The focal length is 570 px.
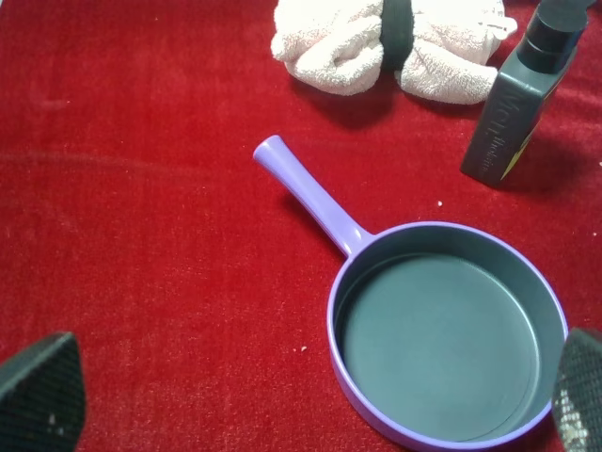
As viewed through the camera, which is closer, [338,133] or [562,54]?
[562,54]

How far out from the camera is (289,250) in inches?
16.27

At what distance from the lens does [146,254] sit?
16.17 inches

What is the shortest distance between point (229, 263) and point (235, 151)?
0.336ft

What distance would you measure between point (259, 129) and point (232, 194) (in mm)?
68

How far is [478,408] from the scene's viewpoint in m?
0.35

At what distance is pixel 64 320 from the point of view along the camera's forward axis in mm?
383

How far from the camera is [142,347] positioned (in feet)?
1.23

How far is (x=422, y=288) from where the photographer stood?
396mm

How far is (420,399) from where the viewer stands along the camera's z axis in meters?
0.36

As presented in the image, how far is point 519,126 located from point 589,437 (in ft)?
1.06

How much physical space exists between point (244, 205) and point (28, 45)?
267 millimetres

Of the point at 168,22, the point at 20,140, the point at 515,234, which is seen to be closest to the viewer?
the point at 515,234

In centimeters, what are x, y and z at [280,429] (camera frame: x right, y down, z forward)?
(-1.1, 12.4, 34.7)

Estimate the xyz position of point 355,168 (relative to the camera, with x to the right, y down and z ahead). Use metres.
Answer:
(0.044, -0.044, 0.453)

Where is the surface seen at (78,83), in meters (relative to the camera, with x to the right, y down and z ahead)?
(-0.191, -0.121, 0.500)

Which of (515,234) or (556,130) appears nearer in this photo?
(515,234)

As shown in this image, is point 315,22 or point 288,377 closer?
point 288,377

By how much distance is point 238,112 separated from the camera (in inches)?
19.05

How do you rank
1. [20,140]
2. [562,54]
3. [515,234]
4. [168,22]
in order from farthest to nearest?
[168,22]
[20,140]
[515,234]
[562,54]

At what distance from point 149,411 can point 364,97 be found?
0.30 m

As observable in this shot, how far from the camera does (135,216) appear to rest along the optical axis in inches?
16.85

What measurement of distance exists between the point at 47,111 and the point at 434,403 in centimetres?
37.9
